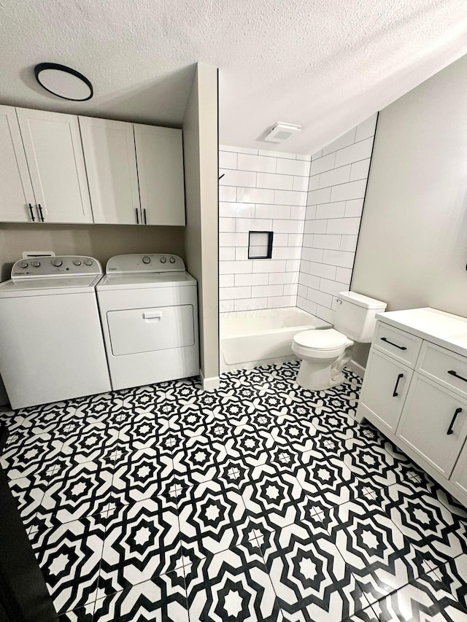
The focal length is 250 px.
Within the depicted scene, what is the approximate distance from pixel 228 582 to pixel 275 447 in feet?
2.33

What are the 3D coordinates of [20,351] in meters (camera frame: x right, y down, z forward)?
(-1.51, 0.28, 1.76)

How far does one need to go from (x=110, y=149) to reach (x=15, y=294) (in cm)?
130

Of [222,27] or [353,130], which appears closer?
[222,27]

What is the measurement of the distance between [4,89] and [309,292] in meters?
3.04

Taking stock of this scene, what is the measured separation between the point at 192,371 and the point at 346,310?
1493 mm

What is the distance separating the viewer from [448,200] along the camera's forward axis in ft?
5.21

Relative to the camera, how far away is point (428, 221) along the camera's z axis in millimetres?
1701

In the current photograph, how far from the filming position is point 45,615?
761mm

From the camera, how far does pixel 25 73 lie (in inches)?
56.8

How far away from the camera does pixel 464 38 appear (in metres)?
1.32

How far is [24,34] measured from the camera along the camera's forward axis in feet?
3.87

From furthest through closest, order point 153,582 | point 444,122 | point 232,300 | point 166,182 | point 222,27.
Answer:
point 232,300, point 166,182, point 444,122, point 222,27, point 153,582

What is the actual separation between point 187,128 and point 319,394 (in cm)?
238

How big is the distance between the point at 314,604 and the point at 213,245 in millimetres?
1845

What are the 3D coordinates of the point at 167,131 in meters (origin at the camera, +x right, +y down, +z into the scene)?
(-0.55, -1.49, 2.06)

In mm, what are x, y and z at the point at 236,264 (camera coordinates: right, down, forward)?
(39, -555, 2951)

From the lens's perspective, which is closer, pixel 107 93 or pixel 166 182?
pixel 107 93

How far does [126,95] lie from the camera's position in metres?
1.71

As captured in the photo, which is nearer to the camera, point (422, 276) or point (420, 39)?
point (420, 39)

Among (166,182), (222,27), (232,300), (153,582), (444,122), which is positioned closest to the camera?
(153,582)

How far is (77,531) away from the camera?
1.15 meters

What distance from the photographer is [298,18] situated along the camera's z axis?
113 centimetres
